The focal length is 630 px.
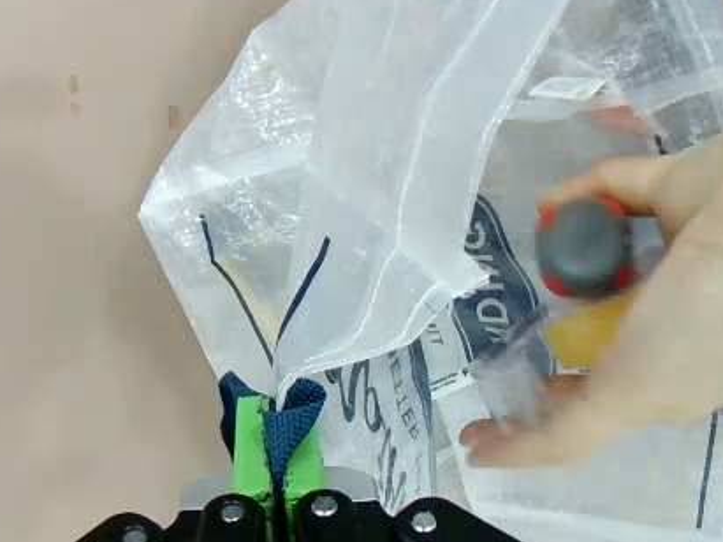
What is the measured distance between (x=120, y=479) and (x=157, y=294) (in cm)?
11.7

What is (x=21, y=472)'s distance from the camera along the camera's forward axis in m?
0.330

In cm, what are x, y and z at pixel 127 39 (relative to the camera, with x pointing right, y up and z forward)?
(-13.0, 13.1, 32.4)

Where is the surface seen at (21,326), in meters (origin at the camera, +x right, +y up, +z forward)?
(-0.191, -0.030, 0.322)

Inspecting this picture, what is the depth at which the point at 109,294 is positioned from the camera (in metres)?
0.338

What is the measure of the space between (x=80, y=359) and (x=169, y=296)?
65 millimetres

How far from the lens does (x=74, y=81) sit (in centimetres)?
31.7

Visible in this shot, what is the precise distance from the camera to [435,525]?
0.104 meters

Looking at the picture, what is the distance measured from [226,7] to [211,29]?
0.050 ft

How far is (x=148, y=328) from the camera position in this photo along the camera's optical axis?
348 mm

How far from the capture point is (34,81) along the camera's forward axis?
30.8cm

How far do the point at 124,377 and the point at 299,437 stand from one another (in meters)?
0.245

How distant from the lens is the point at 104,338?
1.115ft

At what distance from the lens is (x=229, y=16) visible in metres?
0.342

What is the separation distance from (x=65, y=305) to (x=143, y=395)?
0.229 ft

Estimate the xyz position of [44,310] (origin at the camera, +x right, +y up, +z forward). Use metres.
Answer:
(-0.178, -0.022, 0.326)

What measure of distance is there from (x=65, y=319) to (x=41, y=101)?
12.4 centimetres

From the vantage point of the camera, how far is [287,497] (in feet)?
0.394
